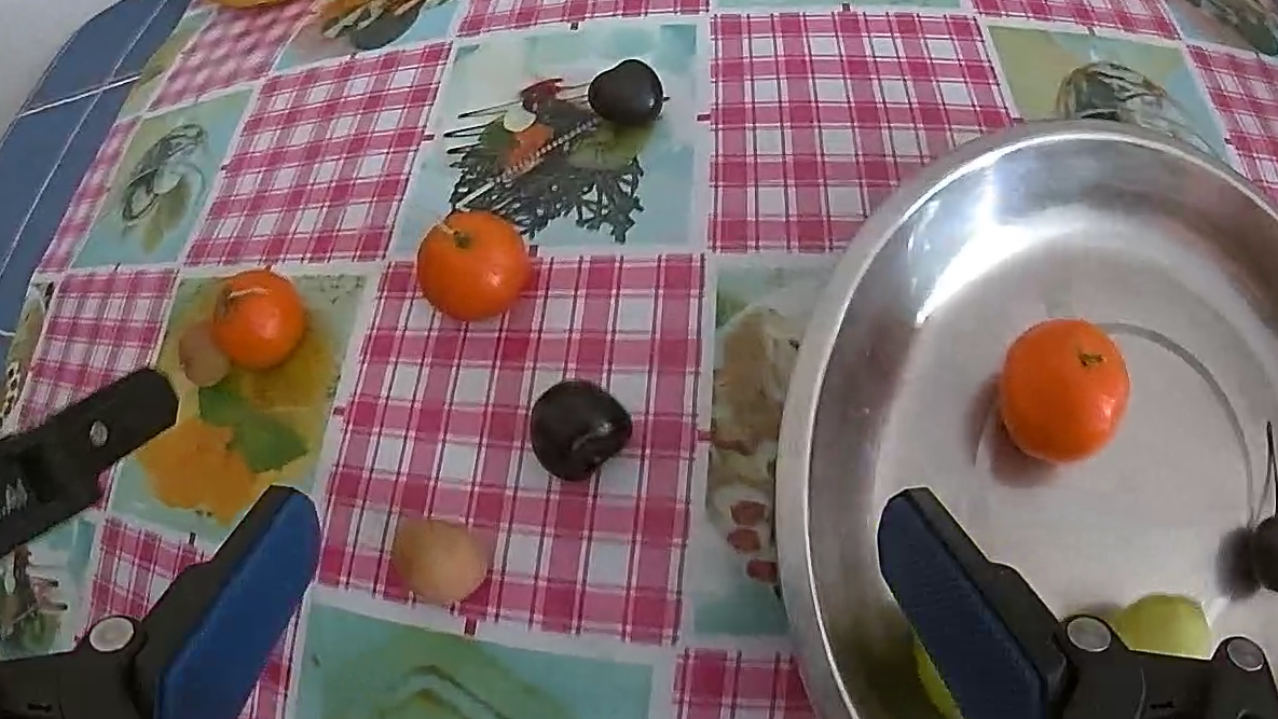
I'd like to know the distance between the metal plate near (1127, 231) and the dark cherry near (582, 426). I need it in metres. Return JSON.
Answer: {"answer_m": 0.202}
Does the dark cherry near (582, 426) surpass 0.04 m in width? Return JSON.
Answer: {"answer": false}
